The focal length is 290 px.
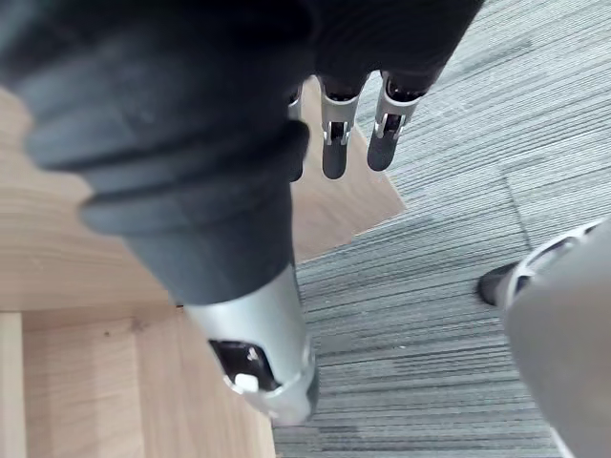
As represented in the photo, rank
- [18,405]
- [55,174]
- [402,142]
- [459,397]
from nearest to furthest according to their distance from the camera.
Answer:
[55,174] → [18,405] → [459,397] → [402,142]

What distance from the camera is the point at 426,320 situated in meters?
0.548

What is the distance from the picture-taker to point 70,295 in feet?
1.160

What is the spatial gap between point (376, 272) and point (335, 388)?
0.857ft

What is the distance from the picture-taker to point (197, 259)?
0.229 feet

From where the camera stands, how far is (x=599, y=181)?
1.506 ft

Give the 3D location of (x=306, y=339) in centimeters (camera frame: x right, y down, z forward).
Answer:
(0.4, 3.7, 10.9)

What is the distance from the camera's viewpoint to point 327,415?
613 millimetres

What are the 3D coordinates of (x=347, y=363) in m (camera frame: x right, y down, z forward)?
(0.108, 0.257, 0.607)

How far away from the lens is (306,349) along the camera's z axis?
0.110 meters

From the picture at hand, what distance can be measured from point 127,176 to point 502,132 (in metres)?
0.649

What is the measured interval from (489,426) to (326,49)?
63.6 cm

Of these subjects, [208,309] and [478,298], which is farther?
[478,298]

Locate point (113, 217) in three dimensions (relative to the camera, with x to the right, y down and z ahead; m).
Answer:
(-0.040, -0.005, 0.063)

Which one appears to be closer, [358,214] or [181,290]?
[181,290]

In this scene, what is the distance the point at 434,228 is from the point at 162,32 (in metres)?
0.595

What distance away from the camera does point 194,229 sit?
62mm

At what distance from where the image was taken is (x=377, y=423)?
1.861 feet

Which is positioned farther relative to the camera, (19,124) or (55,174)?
(55,174)

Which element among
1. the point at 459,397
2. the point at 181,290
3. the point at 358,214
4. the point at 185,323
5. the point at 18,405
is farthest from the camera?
the point at 185,323

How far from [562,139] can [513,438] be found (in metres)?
0.505

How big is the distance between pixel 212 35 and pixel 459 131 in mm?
636

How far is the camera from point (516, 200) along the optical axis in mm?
507
